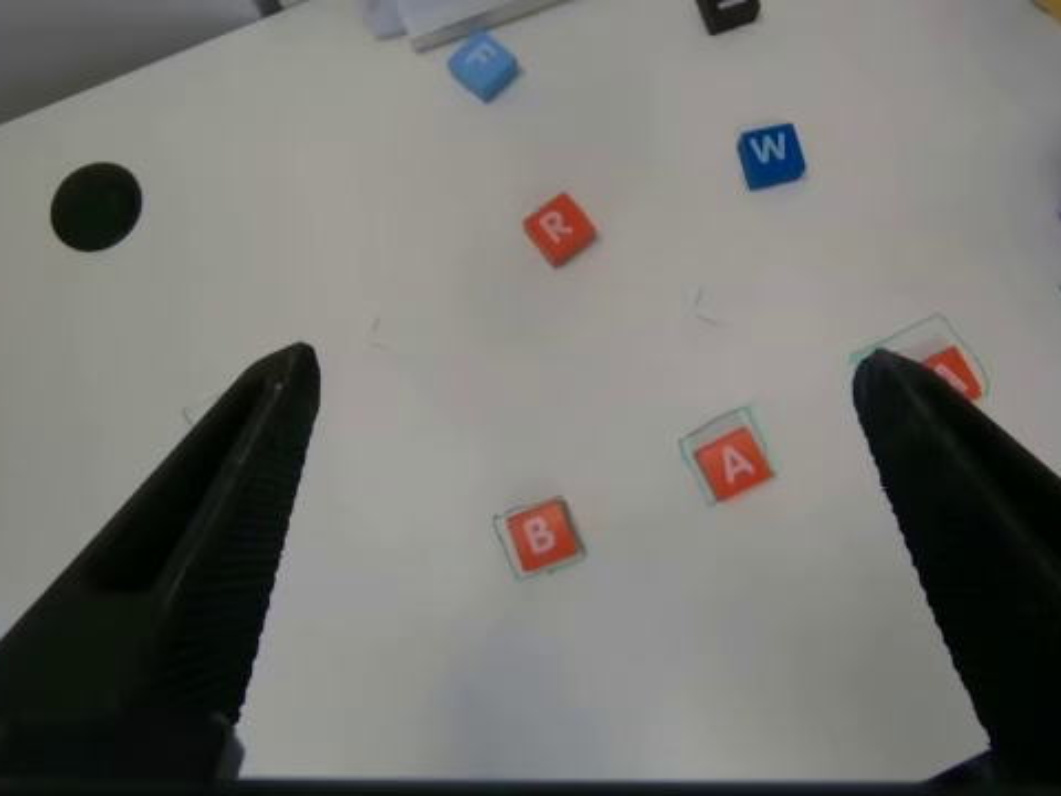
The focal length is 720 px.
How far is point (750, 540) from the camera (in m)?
0.378
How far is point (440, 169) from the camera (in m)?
0.428
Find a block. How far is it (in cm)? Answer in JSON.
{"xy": [482, 65], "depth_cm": 42.2}
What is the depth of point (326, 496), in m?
0.397
